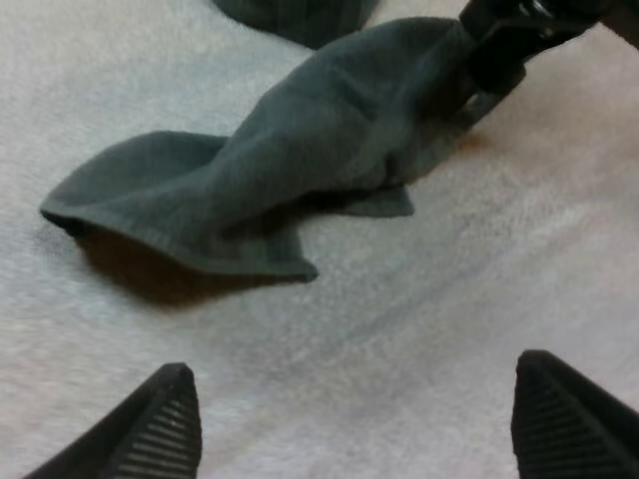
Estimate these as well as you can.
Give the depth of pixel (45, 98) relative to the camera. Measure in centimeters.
~44.6 cm
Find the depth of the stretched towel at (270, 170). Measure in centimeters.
~35.8 cm
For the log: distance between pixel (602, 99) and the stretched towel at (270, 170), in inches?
~14.5 in
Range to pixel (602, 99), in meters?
~0.570 m
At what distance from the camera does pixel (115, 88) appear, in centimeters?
~46.5 cm
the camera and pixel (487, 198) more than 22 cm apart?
yes
